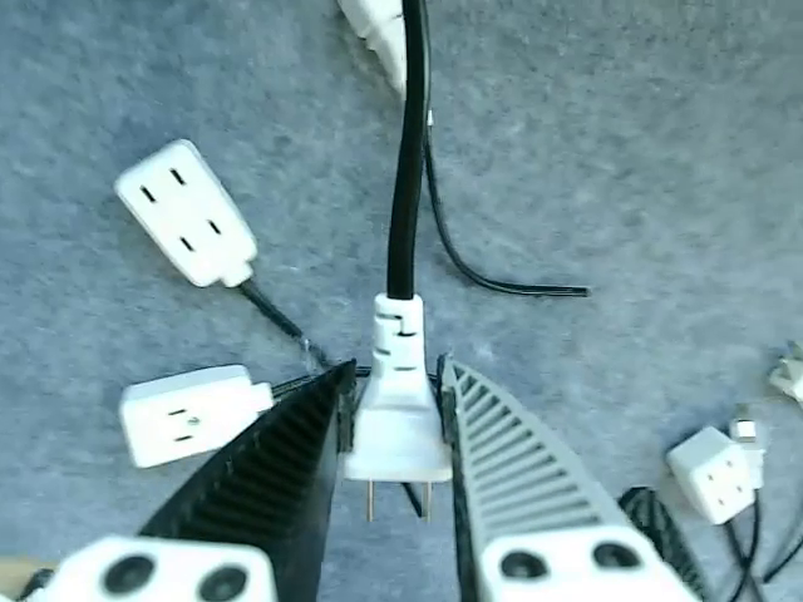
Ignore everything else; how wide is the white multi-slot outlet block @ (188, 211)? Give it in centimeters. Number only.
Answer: 3.1
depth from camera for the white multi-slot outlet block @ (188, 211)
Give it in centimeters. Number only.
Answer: 20.6
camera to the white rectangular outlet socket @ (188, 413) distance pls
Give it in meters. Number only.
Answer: 0.230
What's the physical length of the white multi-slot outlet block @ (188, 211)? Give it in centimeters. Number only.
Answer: 5.4
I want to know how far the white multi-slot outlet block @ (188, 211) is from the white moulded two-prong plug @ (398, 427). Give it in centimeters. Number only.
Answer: 12.7
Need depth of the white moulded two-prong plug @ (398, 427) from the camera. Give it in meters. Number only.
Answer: 0.123
